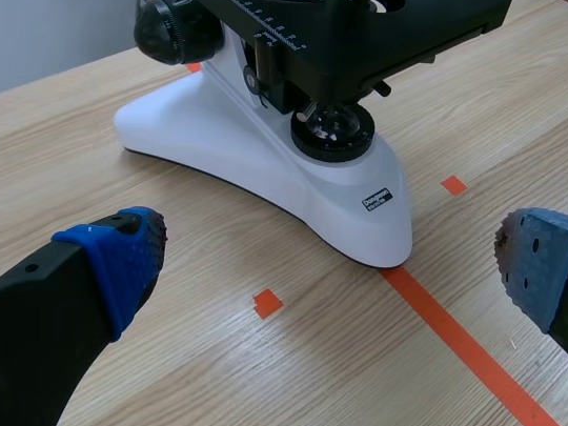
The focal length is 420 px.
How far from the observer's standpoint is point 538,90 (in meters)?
0.492

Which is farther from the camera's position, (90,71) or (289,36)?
(90,71)

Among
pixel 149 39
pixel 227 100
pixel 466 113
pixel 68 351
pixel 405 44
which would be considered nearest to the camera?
pixel 68 351

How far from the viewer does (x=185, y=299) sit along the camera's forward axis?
325 millimetres

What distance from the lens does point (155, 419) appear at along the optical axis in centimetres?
27.1

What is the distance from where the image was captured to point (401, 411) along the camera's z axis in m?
0.273

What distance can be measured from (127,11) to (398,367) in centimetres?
164.5

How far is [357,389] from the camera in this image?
0.924 ft

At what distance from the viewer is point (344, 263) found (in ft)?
1.130

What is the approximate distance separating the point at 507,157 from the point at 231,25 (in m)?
0.317

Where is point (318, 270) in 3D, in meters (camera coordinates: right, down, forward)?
(0.028, 0.048, 0.340)

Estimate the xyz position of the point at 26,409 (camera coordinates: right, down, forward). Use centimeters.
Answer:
(-4.4, 3.4, 7.0)

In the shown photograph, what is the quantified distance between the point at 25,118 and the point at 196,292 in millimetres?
297

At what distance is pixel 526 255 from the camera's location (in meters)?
0.099

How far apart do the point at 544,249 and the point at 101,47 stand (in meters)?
1.640

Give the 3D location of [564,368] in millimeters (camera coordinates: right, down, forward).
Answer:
(205, 114, 288)

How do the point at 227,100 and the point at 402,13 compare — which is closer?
the point at 402,13

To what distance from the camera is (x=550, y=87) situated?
49.5 centimetres

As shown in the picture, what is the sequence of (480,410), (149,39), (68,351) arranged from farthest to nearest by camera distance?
(149,39) → (480,410) → (68,351)

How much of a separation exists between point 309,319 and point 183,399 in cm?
10.6

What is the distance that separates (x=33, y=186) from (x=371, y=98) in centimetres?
36.5

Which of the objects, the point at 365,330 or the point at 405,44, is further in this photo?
the point at 365,330

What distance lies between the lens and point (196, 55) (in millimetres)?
325
